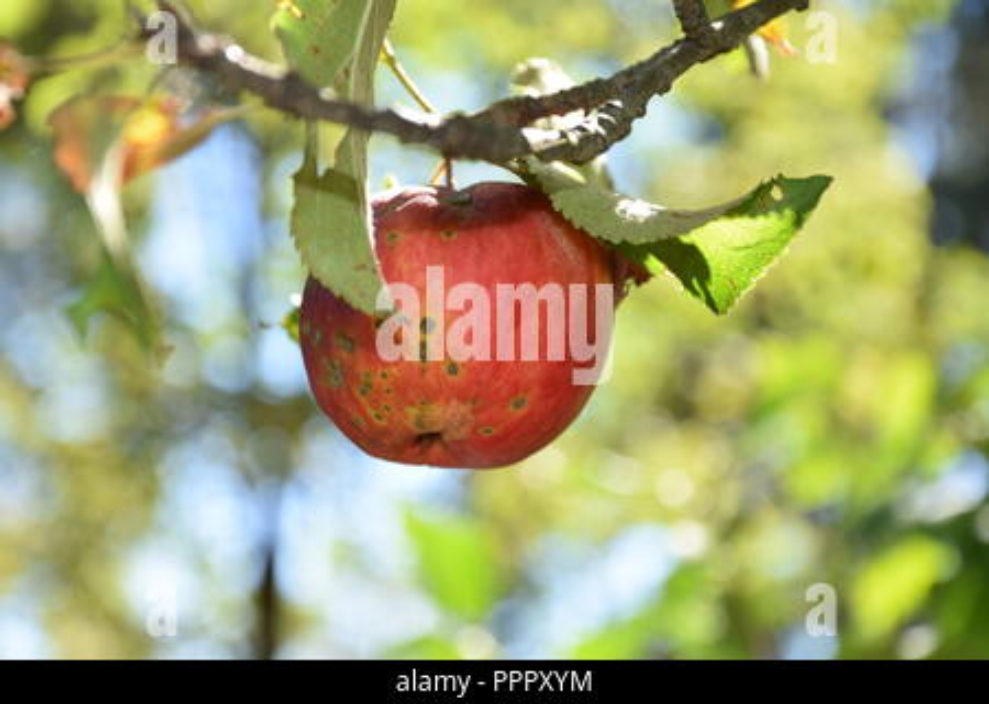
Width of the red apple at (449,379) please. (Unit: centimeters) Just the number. 7.3
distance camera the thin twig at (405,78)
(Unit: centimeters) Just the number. 56.1
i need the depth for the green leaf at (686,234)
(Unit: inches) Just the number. 20.7
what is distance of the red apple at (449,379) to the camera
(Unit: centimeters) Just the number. 54.2
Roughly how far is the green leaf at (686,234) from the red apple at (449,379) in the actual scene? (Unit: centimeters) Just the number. 6.6
